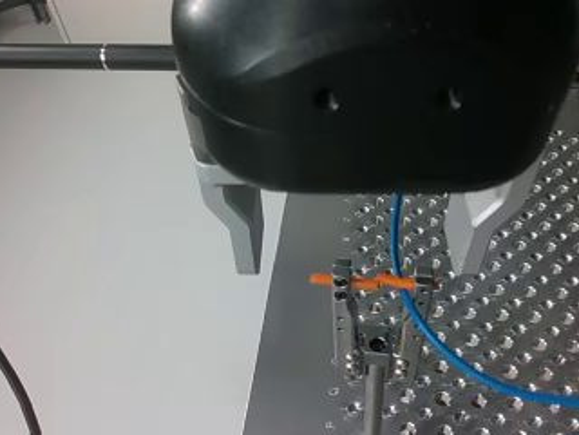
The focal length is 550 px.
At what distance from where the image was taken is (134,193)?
1.509 m

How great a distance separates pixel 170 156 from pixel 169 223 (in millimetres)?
269

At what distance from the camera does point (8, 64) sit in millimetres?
697

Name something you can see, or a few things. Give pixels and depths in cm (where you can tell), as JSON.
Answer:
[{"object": "orange-tabbed clip", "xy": [375, 287], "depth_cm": 17.6}, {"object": "cable", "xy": [433, 341]}]

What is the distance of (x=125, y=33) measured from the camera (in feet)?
6.254

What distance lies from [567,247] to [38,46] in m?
0.630

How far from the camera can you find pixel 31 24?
2.119 meters

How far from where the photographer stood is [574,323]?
13.21 inches

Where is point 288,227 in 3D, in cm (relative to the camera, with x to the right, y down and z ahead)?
(-0.1, 0.8, 41.6)

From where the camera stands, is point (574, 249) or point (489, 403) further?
point (574, 249)

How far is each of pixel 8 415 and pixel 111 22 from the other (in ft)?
4.279

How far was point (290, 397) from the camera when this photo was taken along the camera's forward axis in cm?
32.0

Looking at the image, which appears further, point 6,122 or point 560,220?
point 6,122

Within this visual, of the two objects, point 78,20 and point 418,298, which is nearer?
point 418,298

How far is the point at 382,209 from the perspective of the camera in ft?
1.374

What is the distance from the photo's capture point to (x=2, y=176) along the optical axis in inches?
63.06

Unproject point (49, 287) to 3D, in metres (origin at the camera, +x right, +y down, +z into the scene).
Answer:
(-0.559, 0.164, 1.317)

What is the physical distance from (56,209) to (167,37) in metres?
0.732
